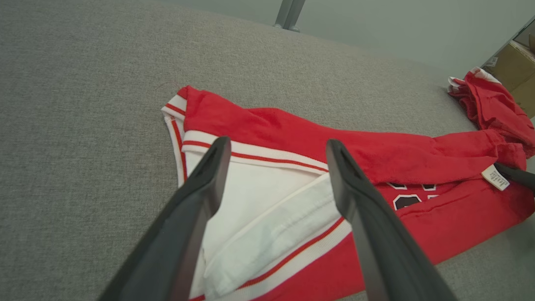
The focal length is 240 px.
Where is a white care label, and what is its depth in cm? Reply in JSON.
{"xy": [492, 176], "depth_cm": 27.8}
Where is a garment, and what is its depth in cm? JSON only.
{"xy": [278, 267], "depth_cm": 15.4}
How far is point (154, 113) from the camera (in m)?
0.202
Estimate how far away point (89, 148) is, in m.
0.167
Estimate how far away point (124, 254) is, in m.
0.140
